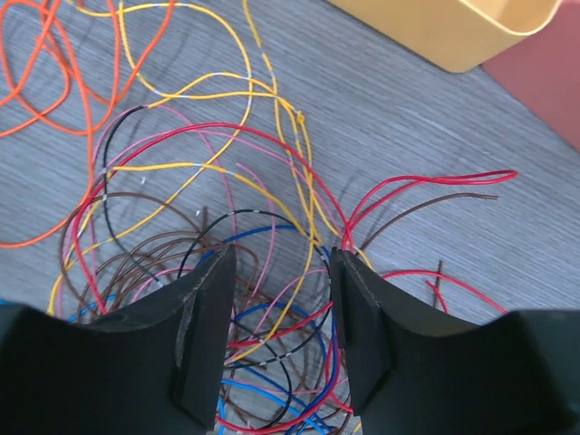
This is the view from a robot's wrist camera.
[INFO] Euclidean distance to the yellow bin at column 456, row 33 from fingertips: 5.2 in
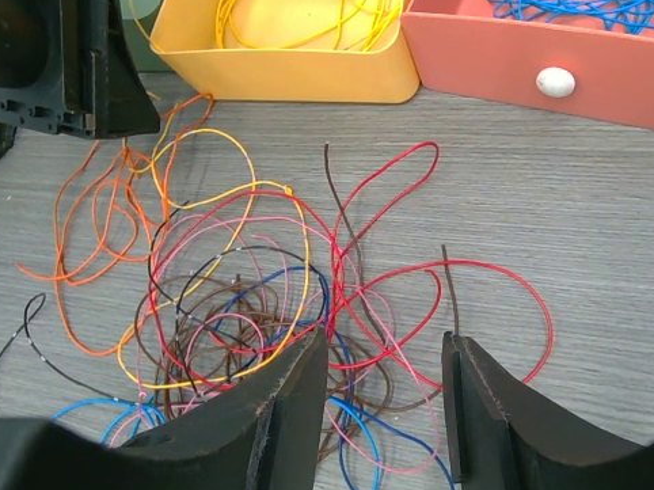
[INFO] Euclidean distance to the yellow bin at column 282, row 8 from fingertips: 14.4 in
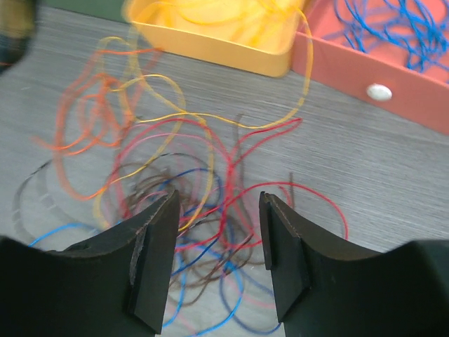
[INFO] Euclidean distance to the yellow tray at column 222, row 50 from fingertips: 7.8 in
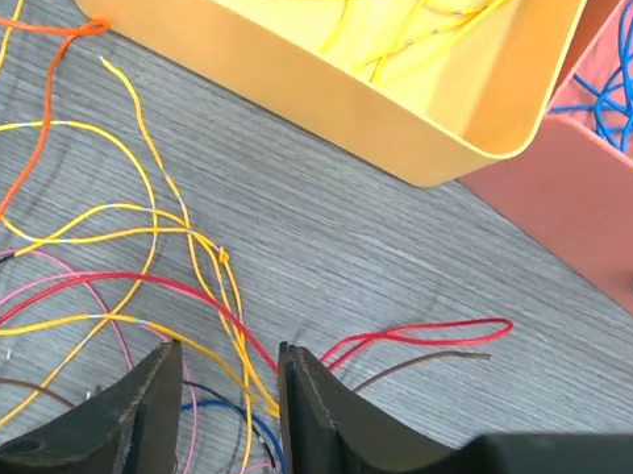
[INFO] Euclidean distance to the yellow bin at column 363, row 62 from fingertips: 6.0 in
